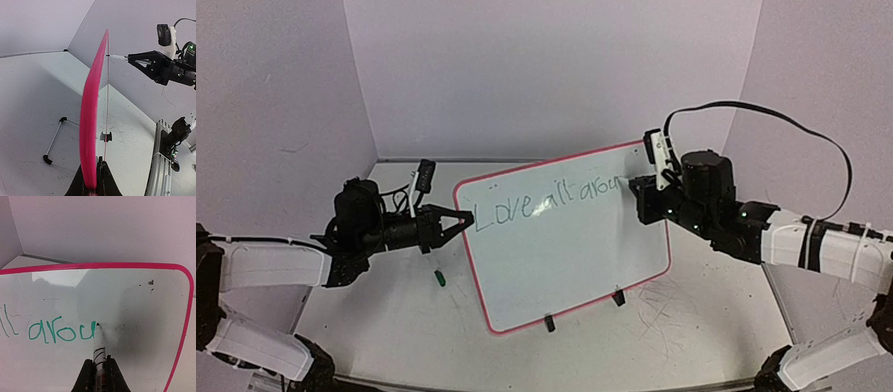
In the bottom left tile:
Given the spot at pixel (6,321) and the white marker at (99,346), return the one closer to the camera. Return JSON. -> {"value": "white marker at (99,346)"}
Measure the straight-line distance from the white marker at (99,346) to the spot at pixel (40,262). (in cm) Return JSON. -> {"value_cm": 67.2}
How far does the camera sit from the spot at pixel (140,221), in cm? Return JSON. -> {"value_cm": 41.3}
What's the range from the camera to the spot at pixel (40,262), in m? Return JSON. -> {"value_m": 0.675}
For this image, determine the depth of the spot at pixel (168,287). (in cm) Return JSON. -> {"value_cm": 12.5}
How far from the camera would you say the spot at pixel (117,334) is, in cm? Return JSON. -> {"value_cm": 13.9}
